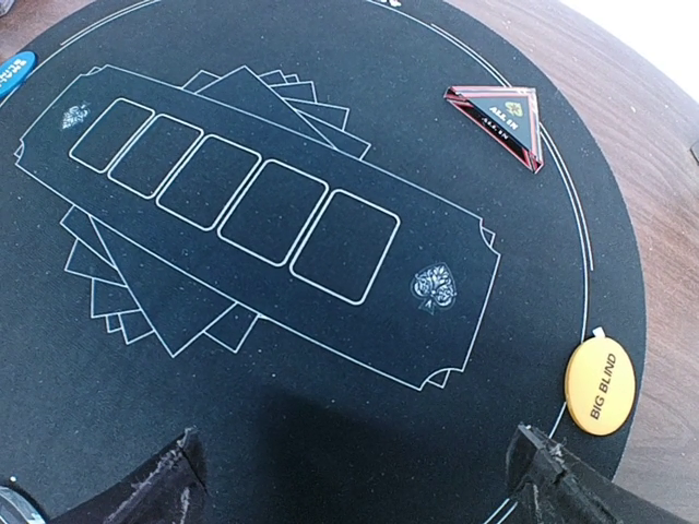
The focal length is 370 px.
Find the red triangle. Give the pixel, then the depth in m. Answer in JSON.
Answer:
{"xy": [502, 122], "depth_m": 0.192}

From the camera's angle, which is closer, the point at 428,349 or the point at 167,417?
the point at 167,417

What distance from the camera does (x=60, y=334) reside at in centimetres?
12.3

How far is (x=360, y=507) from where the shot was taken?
11.8 cm

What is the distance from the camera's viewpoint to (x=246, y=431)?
12.3 cm

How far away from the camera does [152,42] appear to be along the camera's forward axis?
0.629ft

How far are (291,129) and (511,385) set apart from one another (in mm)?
159

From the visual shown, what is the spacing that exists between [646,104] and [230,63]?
0.36 meters

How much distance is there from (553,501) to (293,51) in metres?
0.24

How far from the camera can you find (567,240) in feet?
0.58

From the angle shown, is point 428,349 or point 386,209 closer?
point 428,349

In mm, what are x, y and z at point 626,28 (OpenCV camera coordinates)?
(335, -285, 310)

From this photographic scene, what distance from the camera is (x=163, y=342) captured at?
0.13 m

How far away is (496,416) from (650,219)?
0.18 metres

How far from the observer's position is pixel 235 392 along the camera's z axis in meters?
0.13

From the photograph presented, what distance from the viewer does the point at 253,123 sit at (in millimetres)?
175

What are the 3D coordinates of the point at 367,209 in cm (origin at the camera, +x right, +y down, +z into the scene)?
(0.6, -2.2, 16.5)
